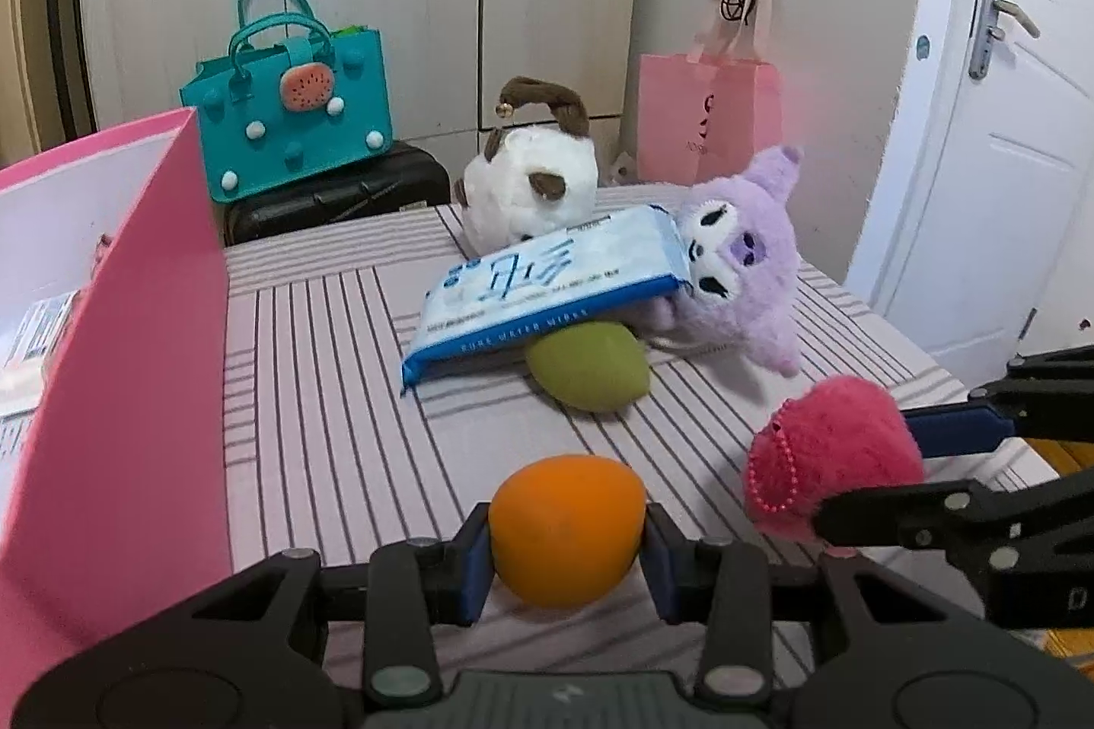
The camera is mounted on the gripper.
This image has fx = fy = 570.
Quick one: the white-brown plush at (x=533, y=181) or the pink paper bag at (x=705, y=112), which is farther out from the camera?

Farther: the pink paper bag

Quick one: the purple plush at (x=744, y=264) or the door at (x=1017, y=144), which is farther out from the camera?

Farther: the door

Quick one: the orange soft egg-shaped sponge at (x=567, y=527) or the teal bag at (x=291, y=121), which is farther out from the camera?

Farther: the teal bag

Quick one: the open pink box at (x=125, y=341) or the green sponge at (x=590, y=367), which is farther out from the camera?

Farther: the green sponge

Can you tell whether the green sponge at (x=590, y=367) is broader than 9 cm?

no

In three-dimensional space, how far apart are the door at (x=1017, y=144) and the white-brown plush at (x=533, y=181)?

103.6 cm

